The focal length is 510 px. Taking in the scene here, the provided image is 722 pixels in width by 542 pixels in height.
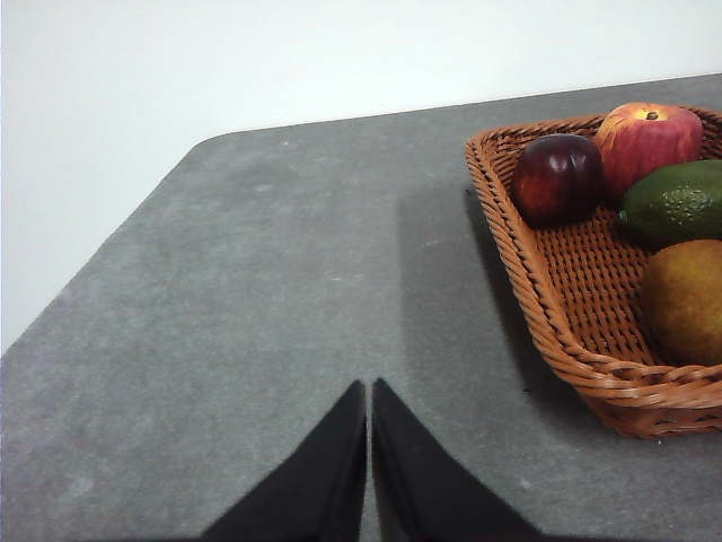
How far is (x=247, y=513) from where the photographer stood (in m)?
0.072

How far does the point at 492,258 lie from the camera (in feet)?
1.224

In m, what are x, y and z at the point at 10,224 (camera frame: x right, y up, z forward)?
(-0.549, 0.073, 0.787)

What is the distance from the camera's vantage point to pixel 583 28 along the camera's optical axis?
647mm

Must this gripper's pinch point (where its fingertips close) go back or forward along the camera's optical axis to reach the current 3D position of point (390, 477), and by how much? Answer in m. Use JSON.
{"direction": "back", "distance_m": 0.034}

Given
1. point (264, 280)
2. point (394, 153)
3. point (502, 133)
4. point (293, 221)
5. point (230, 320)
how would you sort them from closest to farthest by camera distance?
point (230, 320) → point (264, 280) → point (502, 133) → point (293, 221) → point (394, 153)

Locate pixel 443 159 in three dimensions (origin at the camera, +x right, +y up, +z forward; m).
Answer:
(0.079, 0.120, 0.549)

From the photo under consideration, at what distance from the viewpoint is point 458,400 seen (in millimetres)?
267

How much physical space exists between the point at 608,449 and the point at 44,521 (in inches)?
10.25

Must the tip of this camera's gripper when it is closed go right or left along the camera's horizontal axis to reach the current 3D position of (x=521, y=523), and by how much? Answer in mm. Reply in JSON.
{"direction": "right", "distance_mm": 20}

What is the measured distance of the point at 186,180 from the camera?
612 millimetres

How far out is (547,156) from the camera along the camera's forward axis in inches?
13.84

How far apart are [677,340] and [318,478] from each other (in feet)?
0.712

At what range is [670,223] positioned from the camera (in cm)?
31.2

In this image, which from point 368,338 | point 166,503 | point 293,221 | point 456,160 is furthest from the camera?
point 456,160

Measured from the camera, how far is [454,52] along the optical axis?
66.3 cm

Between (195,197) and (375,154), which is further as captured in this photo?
(375,154)

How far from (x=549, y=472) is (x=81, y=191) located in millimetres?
769

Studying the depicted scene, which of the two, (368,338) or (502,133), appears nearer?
(368,338)

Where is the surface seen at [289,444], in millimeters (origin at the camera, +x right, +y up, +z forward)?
(-40, -86, 256)

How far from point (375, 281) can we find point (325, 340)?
0.222ft

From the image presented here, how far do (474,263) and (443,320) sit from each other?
0.067m

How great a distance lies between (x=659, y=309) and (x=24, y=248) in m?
0.882

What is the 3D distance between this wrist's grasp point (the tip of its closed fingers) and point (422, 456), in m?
0.038

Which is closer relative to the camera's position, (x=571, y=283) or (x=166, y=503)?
(x=166, y=503)

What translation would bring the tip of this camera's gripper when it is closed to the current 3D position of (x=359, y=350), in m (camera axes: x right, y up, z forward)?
(-0.007, -0.018, 0.185)

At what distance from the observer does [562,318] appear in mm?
223
